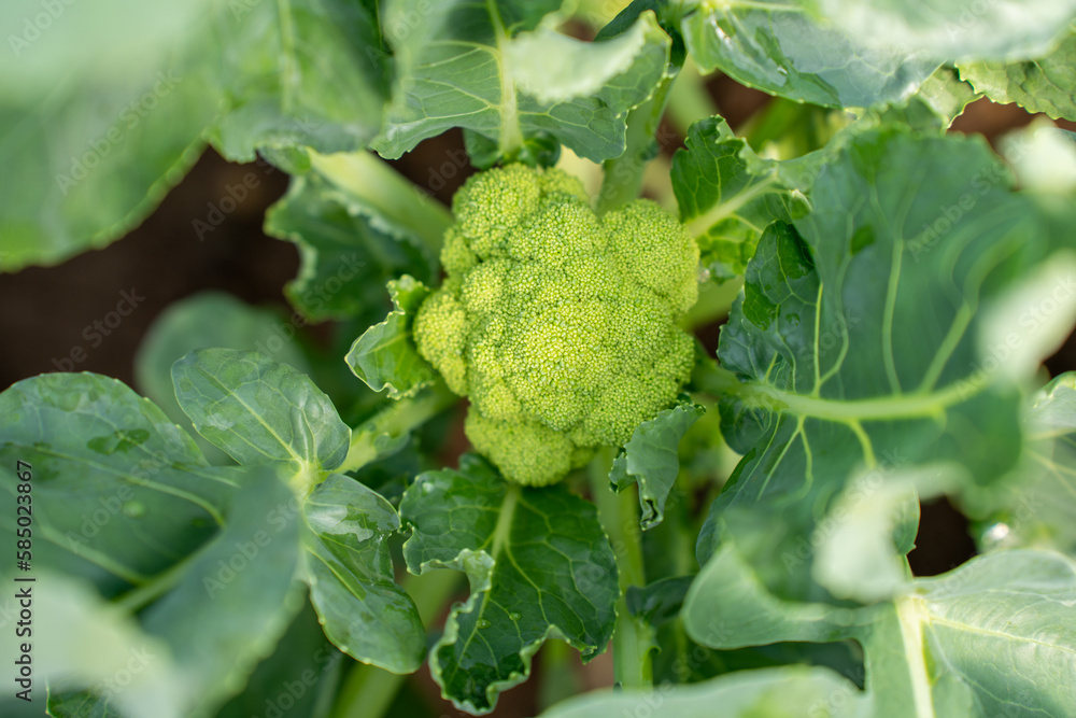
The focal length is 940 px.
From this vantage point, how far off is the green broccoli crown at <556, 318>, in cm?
about 36.4 centimetres

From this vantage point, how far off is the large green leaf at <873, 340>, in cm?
about 29.7 centimetres

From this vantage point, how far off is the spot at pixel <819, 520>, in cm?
about 28.9 centimetres

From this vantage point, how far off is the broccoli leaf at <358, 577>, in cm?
about 34.6 centimetres

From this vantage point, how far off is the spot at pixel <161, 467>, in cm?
about 33.4 centimetres

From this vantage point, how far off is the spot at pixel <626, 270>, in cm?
about 37.8 centimetres

